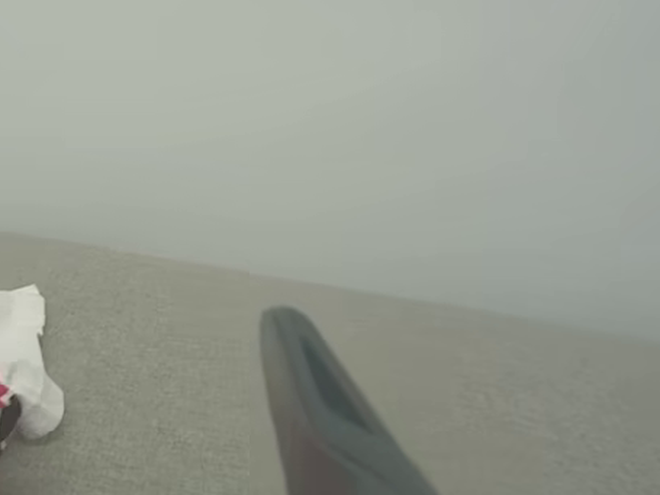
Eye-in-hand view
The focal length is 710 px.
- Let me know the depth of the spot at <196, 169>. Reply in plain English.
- In camera coordinates, the spot at <196, 169> has a depth of 63.8 cm.
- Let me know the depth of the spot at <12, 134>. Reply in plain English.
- In camera coordinates, the spot at <12, 134> has a depth of 62.1 cm.
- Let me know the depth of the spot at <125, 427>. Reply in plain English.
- In camera coordinates, the spot at <125, 427> has a depth of 30.2 cm.
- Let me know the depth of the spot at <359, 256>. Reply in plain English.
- In camera coordinates, the spot at <359, 256> has a depth of 67.5 cm.
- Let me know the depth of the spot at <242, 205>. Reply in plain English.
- In camera coordinates, the spot at <242, 205> has a depth of 65.3 cm.
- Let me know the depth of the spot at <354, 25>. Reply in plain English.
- In camera coordinates, the spot at <354, 25> has a depth of 59.6 cm.
